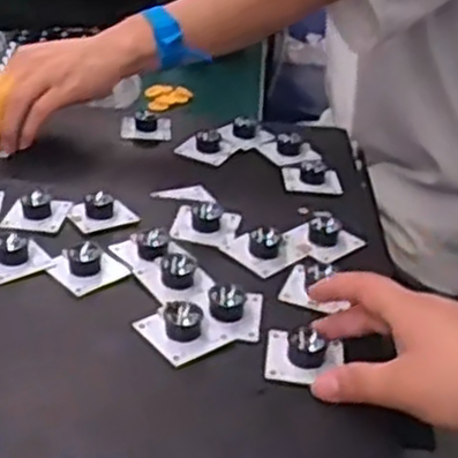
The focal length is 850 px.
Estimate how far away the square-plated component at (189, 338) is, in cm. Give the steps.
Edges: (132, 325), (233, 340)
Actual size ≈ 5.9 cm
Size in pixels = √((233 − 132)² + (340 − 325)²) = 102 px
Distance = focal length × actual size / size in pixels = 850 × 5.9 / 102 = 49.2 cm
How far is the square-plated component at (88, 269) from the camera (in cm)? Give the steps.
Edges: (46, 270), (130, 273)
Actual size ≈ 5.4 cm
Size in pixels = √((130 − 46)² + (273 − 270)²) = 84 px
Distance = focal length × actual size / size in pixels = 850 × 5.4 / 84 = 54.6 cm
